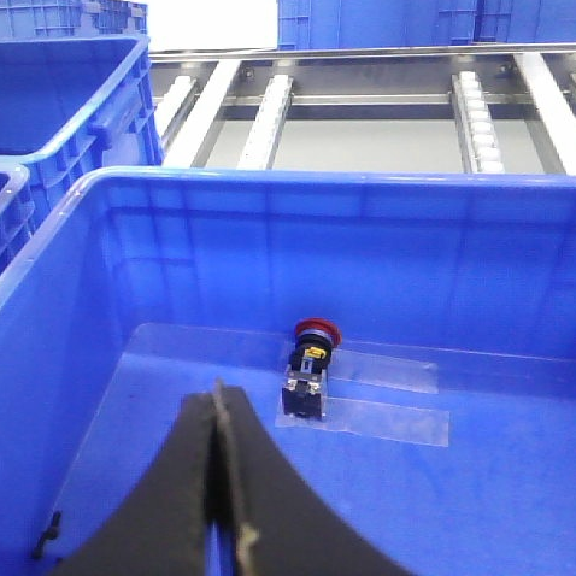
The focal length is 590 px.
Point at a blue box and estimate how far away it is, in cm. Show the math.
Location: (312, 22)
Endpoints: (278, 23), (474, 23)
Apparent size = 474 - 278 = 196 px
Real size ≈ 41.6 cm
Depth = focal length * real size / apparent size = 590 * 41.6 / 196 = 125.2 cm
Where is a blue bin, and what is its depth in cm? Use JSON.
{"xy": [178, 277], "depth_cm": 50.9}
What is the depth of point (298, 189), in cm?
42.8
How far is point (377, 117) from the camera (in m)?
1.027
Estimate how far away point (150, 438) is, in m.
0.458
